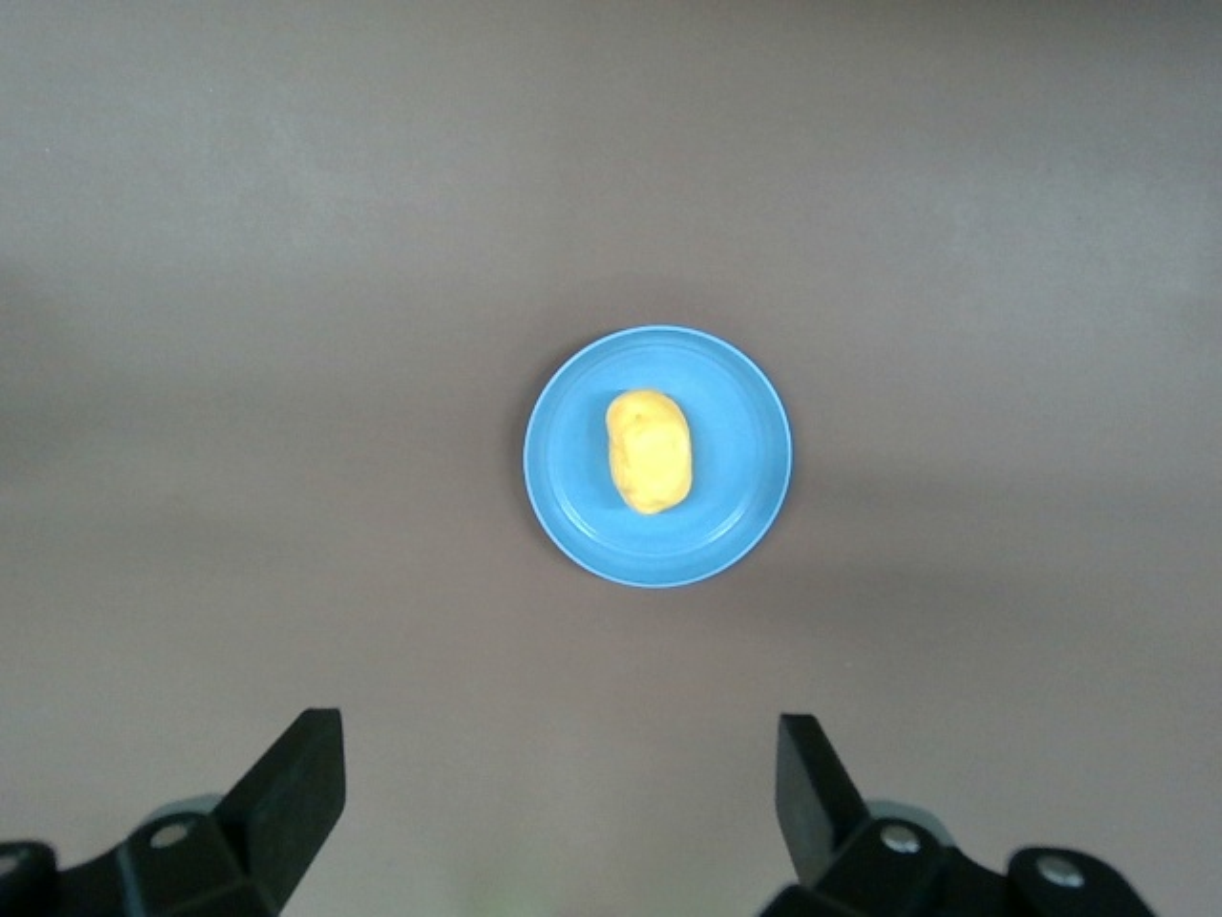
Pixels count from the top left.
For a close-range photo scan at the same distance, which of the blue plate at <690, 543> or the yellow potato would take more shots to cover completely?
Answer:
The blue plate.
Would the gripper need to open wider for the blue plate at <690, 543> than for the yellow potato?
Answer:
Yes.
